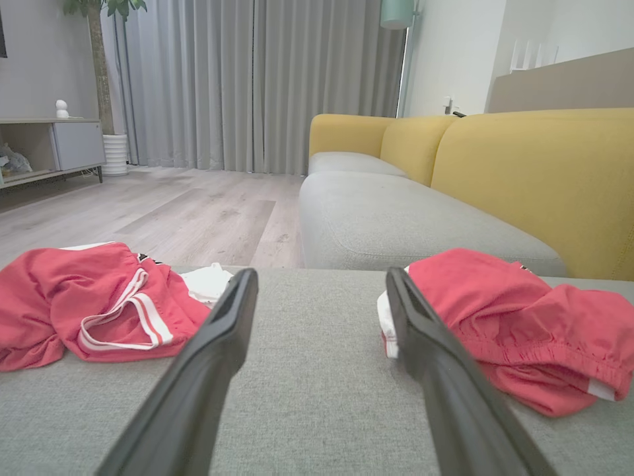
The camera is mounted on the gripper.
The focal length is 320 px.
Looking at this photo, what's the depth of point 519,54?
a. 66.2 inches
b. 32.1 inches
a. 66.2 inches

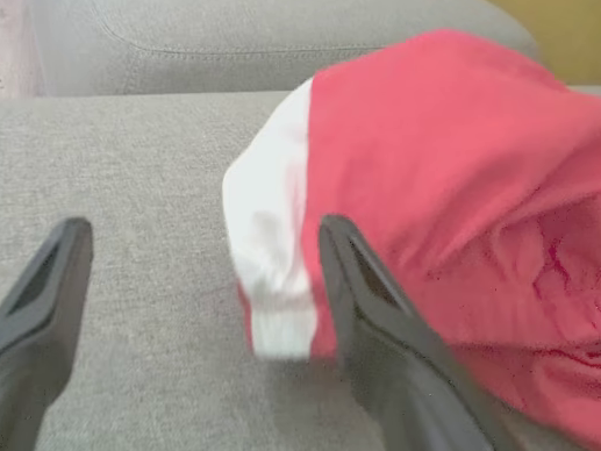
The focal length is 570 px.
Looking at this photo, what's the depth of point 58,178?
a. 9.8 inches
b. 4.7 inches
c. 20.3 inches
a. 9.8 inches

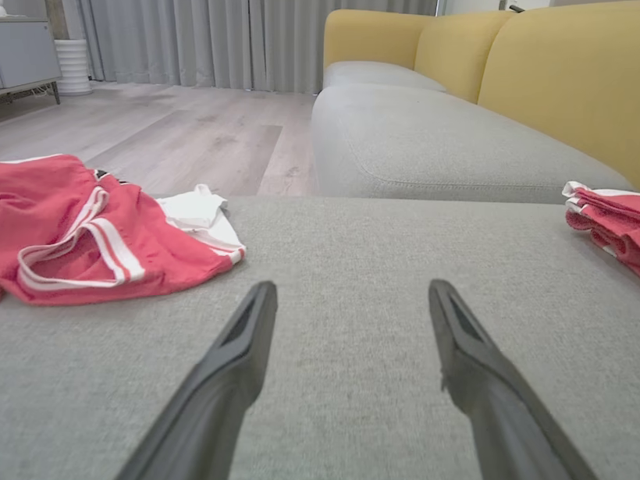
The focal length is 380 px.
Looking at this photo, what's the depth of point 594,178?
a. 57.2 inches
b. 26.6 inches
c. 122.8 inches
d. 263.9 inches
b. 26.6 inches

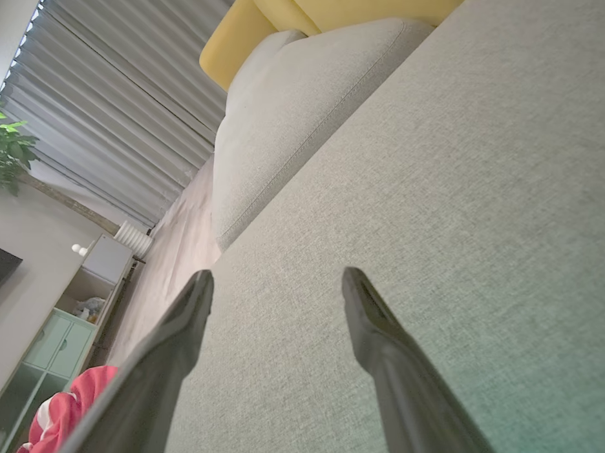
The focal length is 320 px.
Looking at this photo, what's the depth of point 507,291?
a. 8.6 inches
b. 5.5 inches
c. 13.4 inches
b. 5.5 inches

